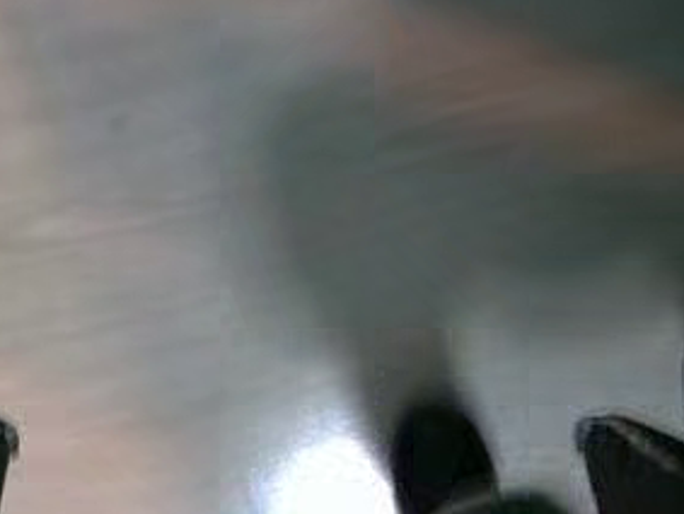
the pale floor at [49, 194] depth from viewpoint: 0.656 meters
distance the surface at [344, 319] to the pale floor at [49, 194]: 0.216 meters
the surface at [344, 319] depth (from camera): 0.661 meters
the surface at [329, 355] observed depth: 0.660 meters
